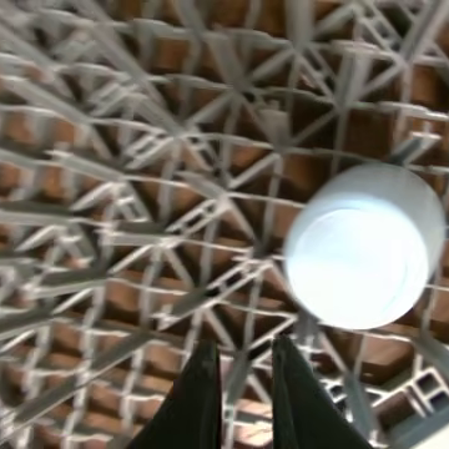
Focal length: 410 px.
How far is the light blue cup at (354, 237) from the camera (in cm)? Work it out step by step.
True size ≈ 5.7 cm
Edge pixels: (309, 202), (423, 291)
Apparent size = √((423 − 309)² + (291 − 202)²) = 145 px
Depth = focal length × true size ÷ apparent size = 410 × 5.7 ÷ 145 = 16.1 cm
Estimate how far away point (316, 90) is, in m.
0.28
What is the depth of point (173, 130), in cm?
28.1
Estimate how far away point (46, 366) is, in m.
0.30
